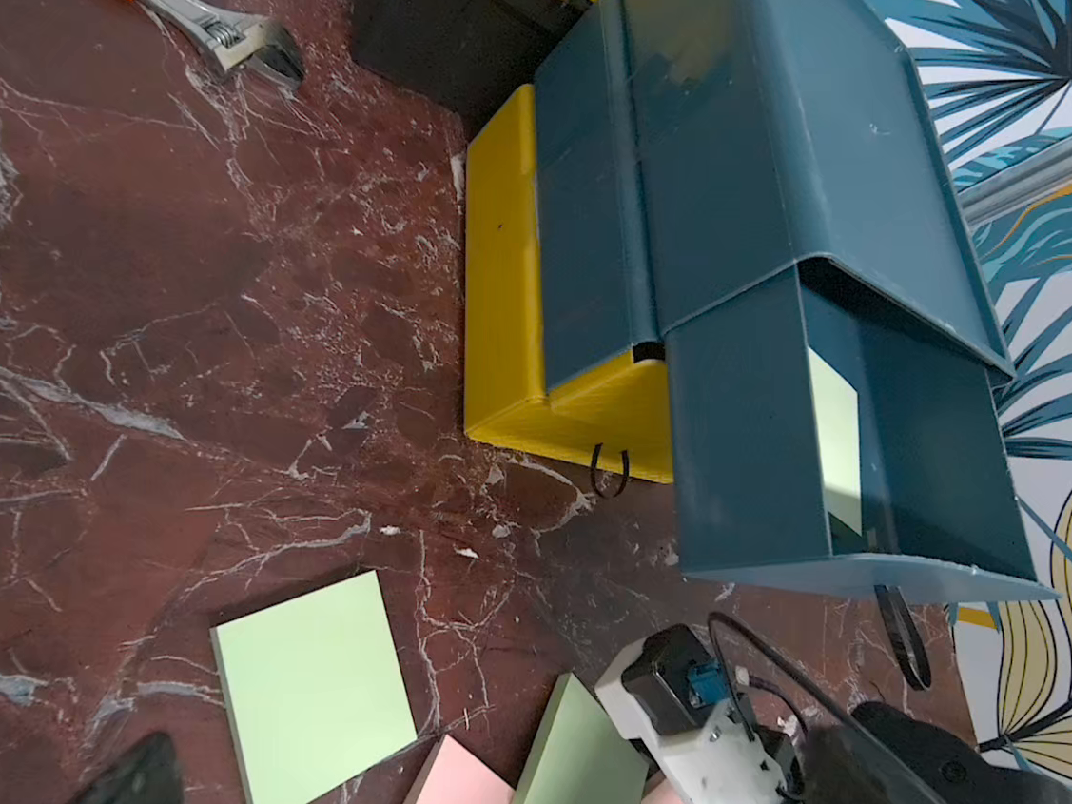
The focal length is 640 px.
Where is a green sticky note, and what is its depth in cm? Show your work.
Position in the image: (316, 697)
Edge pixels: (231, 721), (401, 678)
Apparent span = sqrt((401 - 231)^2 + (721 - 678)^2) = 175 px
True span ≈ 7.8 cm
Distance from the camera = focal length * true span / apparent span = 640 * 7.8 / 175 = 28.5 cm
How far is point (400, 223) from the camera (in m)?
0.41
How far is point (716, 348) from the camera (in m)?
0.24
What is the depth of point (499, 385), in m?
0.35
